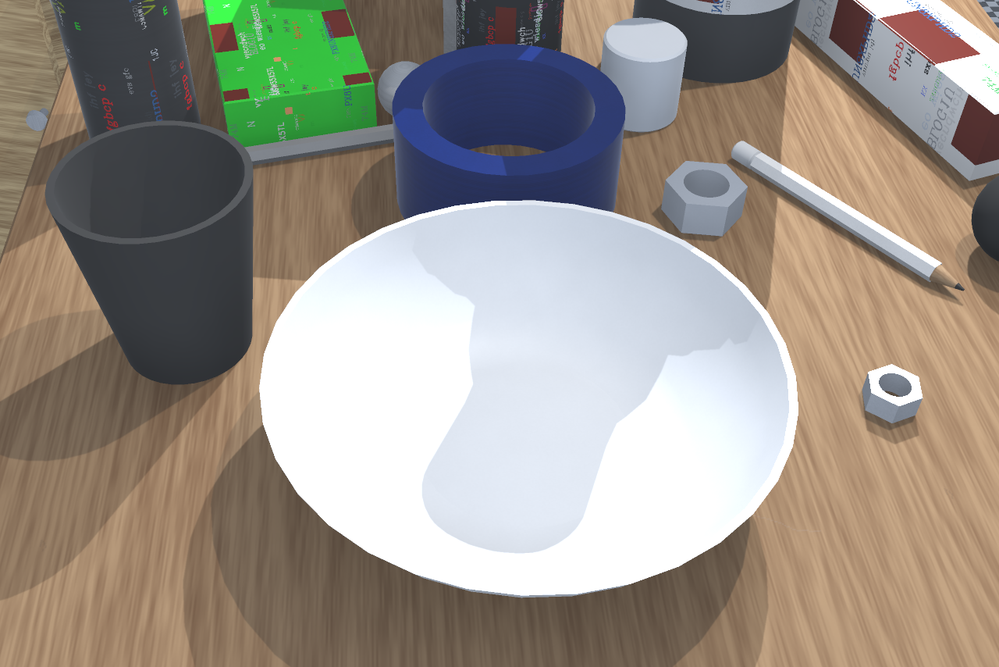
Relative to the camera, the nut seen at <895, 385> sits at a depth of 44.8 cm.
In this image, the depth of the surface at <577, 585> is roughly 33.4 cm.
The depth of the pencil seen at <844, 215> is 51.8 cm.
